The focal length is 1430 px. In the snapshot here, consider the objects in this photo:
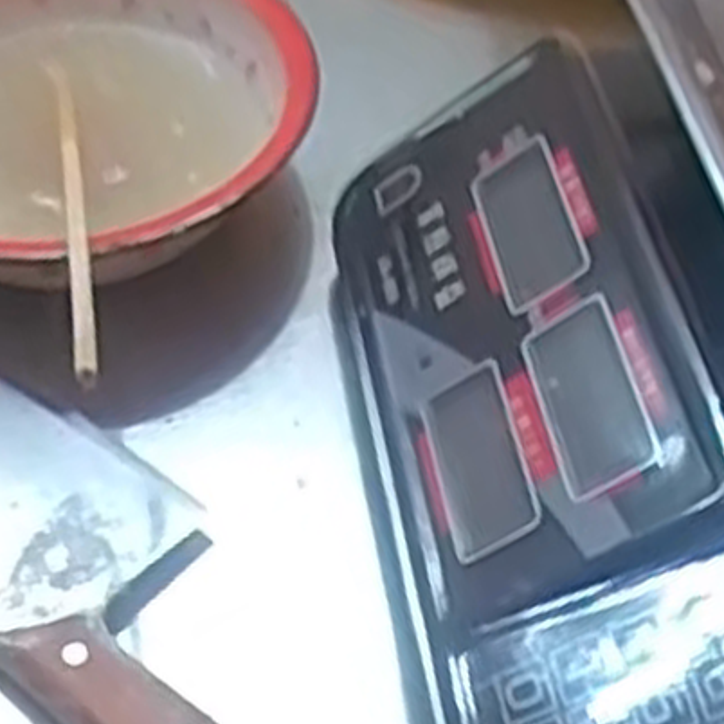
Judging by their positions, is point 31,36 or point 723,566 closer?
point 723,566

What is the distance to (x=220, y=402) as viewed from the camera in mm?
482

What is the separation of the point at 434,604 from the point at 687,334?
0.310 feet

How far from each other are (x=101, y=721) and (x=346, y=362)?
6.20 inches

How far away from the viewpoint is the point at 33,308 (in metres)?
0.492

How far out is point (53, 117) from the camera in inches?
20.52

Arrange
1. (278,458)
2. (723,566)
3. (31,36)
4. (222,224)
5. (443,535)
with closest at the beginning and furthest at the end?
(723,566)
(443,535)
(278,458)
(222,224)
(31,36)

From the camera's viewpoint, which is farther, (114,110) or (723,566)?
(114,110)

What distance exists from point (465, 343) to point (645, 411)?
0.071 metres

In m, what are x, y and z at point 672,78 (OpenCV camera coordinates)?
(0.080, -0.072, 0.402)

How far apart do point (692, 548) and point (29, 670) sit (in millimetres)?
177

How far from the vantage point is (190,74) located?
1.796 ft

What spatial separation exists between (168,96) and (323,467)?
168 mm

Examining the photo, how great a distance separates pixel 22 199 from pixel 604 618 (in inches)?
10.28

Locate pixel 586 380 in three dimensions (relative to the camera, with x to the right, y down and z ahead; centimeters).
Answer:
(5.9, 0.6, 39.3)

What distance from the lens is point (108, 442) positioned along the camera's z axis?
17.94 inches

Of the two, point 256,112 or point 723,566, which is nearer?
point 723,566

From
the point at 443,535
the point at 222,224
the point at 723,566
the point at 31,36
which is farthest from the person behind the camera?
the point at 31,36

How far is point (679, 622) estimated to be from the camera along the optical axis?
0.347 m

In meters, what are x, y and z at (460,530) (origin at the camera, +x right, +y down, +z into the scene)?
(0.027, 0.046, 0.391)

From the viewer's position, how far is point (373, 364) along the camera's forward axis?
1.469 feet

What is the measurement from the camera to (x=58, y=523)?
42.6 cm

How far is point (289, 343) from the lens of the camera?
50.2 cm
